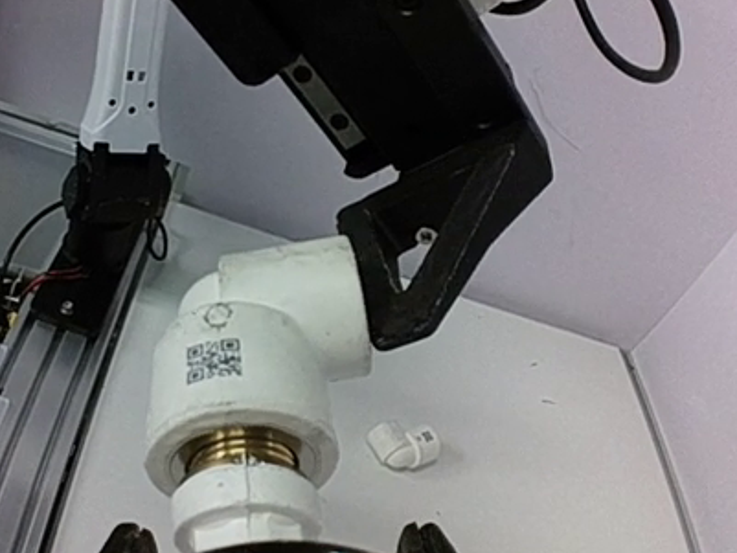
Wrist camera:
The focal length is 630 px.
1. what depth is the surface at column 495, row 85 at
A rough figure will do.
Its depth is about 169 mm.
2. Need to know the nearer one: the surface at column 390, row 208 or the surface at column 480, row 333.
I'd say the surface at column 390, row 208.
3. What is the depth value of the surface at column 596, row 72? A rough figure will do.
698 mm.
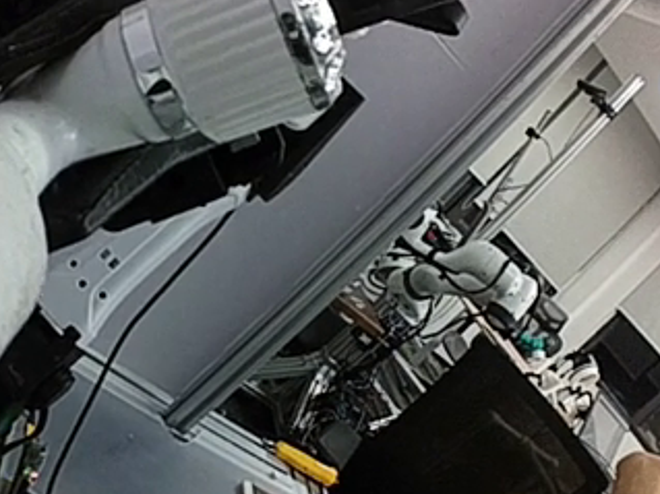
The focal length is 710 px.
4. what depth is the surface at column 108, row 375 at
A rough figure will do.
Its depth is about 780 mm.
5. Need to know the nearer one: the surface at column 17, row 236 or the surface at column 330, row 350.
I'd say the surface at column 17, row 236.
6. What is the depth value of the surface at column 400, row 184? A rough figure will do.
751 mm.
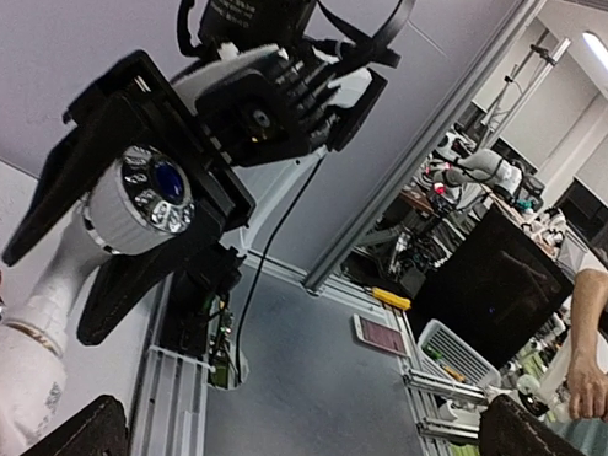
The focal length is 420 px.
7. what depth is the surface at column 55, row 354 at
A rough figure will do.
Its depth is about 124 mm.
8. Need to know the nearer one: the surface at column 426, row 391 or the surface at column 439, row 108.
I'd say the surface at column 439, row 108.
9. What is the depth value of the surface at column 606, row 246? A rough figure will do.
4031 mm.
